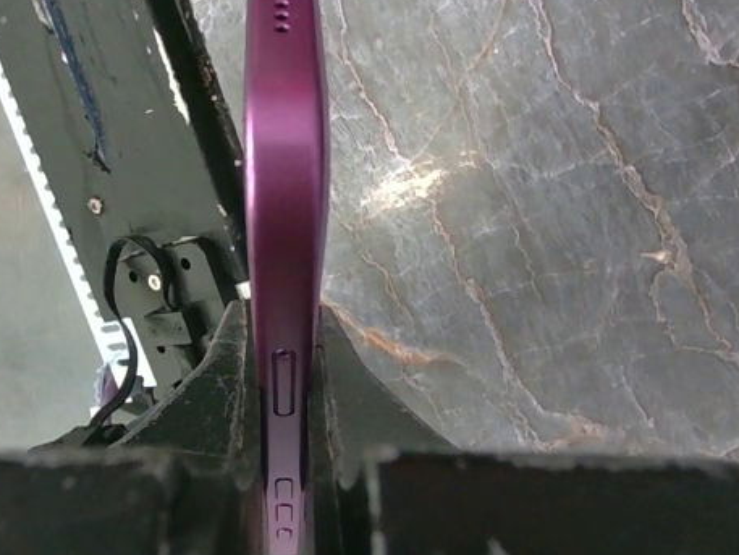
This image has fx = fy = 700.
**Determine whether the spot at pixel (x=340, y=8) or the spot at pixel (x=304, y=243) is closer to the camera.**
spot at pixel (x=304, y=243)

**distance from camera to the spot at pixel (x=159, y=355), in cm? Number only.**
36.3

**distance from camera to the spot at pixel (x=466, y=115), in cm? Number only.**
25.1

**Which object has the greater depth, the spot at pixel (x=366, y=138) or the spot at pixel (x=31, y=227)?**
spot at pixel (x=31, y=227)

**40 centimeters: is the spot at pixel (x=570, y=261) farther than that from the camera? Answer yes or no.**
No

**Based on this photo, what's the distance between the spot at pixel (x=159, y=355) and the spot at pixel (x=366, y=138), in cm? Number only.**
17.2

